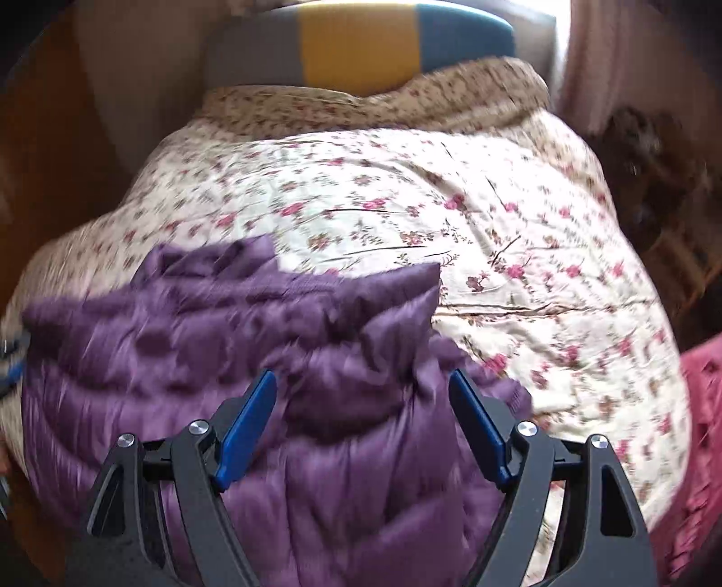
* **closest between the surface at (416, 239) and the purple quilted jacket @ (253, 361):** the purple quilted jacket @ (253, 361)
* **the surface at (336, 440) depth:** 131 mm
* **true distance the surface at (560, 295) to the purple quilted jacket @ (253, 361):** 304 mm
* **distance camera to the surface at (349, 350):** 159 mm
* **the surface at (138, 228) depth from viewpoint:** 347 mm
* **the surface at (281, 471) depth from viewpoint:** 122 mm
* **the surface at (364, 455) depth estimate:** 122 mm
* **the surface at (560, 295) distance from viewpoint:** 249 mm
